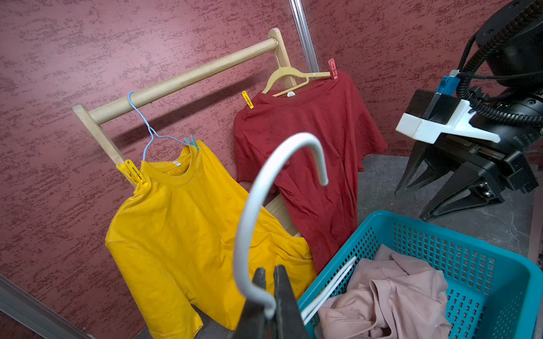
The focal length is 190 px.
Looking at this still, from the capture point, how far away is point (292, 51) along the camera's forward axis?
85.6cm

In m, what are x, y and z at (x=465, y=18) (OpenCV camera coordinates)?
(0.533, -0.382, 0.517)

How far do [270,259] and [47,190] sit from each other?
0.595 m

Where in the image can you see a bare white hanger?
(256, 188)

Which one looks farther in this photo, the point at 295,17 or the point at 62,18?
the point at 295,17

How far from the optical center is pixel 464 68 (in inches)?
7.89

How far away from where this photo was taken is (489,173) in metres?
0.198

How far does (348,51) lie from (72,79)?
90.1cm

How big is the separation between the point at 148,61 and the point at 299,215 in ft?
2.049

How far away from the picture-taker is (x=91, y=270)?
0.541 m

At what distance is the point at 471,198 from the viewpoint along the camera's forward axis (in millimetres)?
232

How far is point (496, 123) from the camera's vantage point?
211 millimetres

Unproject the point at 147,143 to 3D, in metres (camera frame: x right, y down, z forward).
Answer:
(-0.368, -0.071, 0.574)

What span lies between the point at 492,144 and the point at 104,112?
0.611 m

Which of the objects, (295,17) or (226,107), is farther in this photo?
(295,17)

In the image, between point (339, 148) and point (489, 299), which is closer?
point (489, 299)

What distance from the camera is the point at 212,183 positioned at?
594mm

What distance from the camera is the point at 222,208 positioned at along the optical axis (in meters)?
0.594
